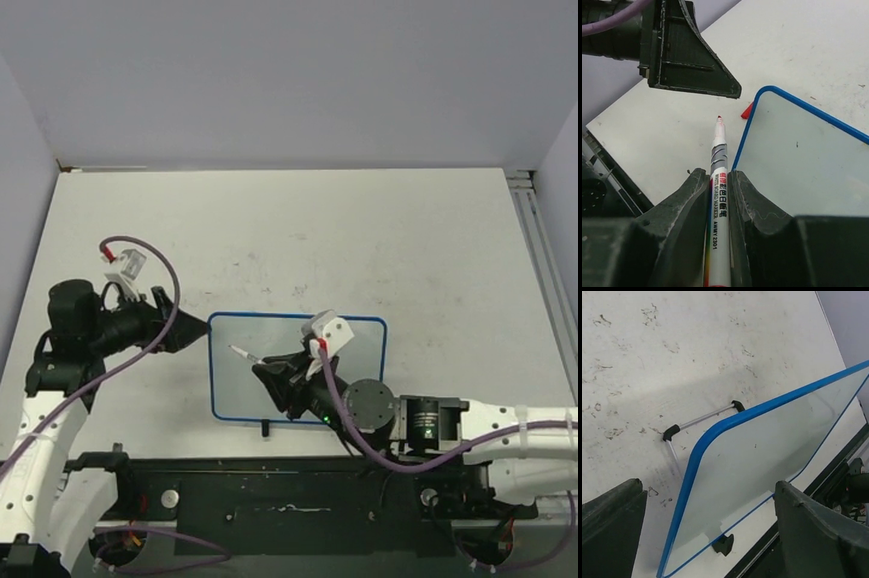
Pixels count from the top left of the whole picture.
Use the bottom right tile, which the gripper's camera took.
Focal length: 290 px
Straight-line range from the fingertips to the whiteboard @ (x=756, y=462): 11.9 centimeters.
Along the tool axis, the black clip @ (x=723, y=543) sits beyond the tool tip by 5.3 centimeters.
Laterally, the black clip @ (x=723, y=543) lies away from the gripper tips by 1.2 centimeters right.
